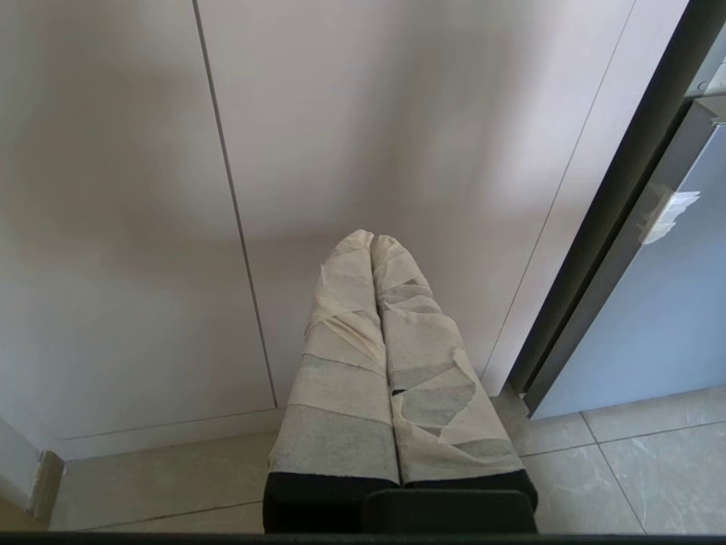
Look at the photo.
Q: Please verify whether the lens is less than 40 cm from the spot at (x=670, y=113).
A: no
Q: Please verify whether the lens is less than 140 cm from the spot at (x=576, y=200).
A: yes
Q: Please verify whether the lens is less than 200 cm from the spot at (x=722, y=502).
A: yes
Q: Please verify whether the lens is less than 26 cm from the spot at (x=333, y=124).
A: no
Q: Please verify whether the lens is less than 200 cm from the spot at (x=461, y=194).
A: yes
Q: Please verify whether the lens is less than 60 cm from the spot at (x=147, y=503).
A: no
